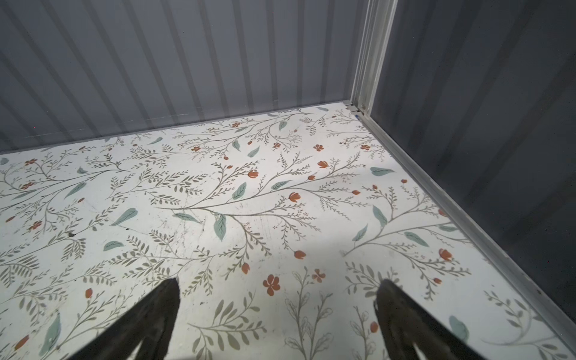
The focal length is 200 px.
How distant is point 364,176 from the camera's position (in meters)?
0.282

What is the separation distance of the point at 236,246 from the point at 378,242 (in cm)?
15.3

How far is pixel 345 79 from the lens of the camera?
453 millimetres

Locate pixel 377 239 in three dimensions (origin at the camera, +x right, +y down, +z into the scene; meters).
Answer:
(0.107, 0.065, 0.217)

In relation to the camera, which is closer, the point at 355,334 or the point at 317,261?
the point at 355,334

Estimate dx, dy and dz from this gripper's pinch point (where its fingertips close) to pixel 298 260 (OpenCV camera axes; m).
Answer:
(0.022, 0.032, 0.112)

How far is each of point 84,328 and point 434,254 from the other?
0.333 m

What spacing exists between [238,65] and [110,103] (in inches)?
10.55

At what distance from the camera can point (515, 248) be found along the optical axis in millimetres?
232

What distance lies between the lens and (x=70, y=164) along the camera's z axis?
0.346m

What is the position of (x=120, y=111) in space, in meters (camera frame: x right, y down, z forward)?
(-0.326, -0.124, 0.417)

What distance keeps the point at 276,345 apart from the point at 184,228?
15.4cm

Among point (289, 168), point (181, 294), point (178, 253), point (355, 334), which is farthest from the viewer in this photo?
point (289, 168)

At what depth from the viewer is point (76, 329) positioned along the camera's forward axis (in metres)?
0.177

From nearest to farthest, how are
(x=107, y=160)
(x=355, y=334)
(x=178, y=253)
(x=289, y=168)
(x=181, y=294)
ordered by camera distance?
(x=355, y=334), (x=181, y=294), (x=178, y=253), (x=289, y=168), (x=107, y=160)

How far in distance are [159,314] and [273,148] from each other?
0.282 m

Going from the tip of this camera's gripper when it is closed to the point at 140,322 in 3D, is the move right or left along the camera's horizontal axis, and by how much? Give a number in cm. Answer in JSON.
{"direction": "left", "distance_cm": 4.5}

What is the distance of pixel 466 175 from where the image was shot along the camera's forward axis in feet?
0.898

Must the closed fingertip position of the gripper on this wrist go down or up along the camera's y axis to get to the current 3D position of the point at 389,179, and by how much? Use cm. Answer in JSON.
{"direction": "up", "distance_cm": 4.5}

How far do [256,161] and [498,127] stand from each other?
0.986 ft

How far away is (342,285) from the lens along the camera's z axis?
18.8cm

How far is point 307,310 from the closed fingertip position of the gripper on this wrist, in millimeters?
105

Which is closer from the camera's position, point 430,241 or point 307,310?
point 307,310

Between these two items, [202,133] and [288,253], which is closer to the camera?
[288,253]

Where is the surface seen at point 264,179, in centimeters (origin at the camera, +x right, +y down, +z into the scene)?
(-2.0, 0.6, 29.2)

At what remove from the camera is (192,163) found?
0.329 metres

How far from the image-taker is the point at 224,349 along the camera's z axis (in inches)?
6.35
